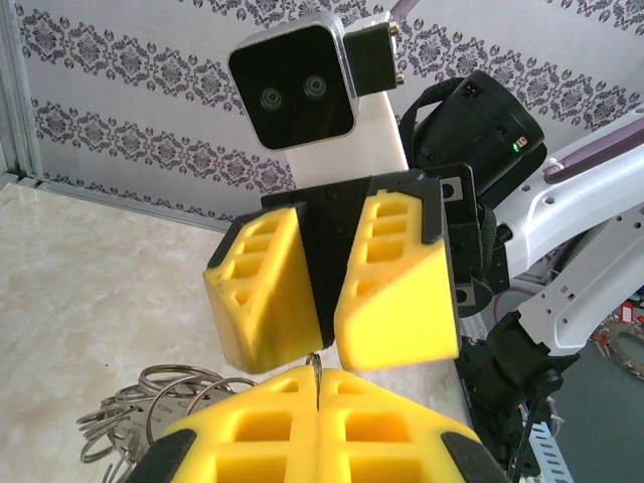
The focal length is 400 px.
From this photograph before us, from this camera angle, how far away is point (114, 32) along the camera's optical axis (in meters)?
0.561

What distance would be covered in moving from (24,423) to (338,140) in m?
0.412

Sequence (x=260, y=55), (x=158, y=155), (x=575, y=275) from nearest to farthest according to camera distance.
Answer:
(x=260, y=55)
(x=575, y=275)
(x=158, y=155)

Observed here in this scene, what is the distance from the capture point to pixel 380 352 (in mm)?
96

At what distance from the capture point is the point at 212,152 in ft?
2.209

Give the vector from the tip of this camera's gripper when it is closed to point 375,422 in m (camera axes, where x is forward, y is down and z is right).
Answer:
(-0.021, -0.002, 0.010)

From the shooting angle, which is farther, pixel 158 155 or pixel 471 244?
pixel 158 155

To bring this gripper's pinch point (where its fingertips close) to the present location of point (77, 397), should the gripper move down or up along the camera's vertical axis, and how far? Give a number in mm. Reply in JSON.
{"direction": "down", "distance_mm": 123}

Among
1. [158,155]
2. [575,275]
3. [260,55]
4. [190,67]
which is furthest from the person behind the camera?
[158,155]

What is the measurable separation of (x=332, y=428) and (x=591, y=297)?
442mm

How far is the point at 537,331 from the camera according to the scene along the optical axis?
0.446m

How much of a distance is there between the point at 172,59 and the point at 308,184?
1.700 feet

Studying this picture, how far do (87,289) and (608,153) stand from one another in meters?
0.562

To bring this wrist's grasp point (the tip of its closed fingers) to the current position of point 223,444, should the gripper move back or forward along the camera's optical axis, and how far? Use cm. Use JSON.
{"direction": "back", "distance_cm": 3.3}

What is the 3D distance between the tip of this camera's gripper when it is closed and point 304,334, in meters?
0.046

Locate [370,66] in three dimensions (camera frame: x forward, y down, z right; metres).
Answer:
(0.147, -0.066, 0.021)

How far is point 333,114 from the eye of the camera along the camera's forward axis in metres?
0.154

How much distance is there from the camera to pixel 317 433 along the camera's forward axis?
6.4cm

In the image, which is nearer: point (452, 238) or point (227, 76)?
point (452, 238)

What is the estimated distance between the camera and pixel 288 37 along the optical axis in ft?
0.460

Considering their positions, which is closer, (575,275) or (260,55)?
(260,55)

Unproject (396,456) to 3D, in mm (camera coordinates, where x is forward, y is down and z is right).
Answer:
(59, 32, 12)

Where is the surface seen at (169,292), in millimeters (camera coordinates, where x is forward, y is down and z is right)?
(537, 65, -198)

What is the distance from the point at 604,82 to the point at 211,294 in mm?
708

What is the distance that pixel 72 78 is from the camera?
602 mm

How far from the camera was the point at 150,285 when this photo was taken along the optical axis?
0.537 m

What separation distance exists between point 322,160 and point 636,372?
30.67 inches
